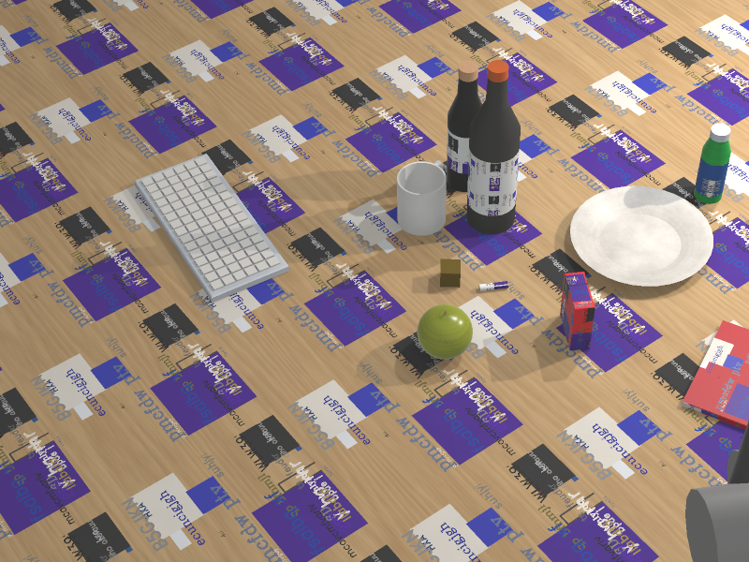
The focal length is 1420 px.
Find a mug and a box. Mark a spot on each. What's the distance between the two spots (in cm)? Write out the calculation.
Mug: pixel (421, 198), depth ≈ 216.2 cm
Box: pixel (577, 311), depth ≈ 198.9 cm
Difference in the image plane ≈ 27.2 cm
Depth difference = 216.2 - 198.9 = 17.3 cm
Straight-line distance = √(difference in the image plane² + depth difference²) = √(27.2² + 17.3²) = 32.2 cm
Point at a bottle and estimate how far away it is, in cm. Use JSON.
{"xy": [462, 125], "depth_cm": 218.7}
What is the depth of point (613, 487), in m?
1.887
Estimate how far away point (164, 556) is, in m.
1.830
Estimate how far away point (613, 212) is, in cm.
223.5
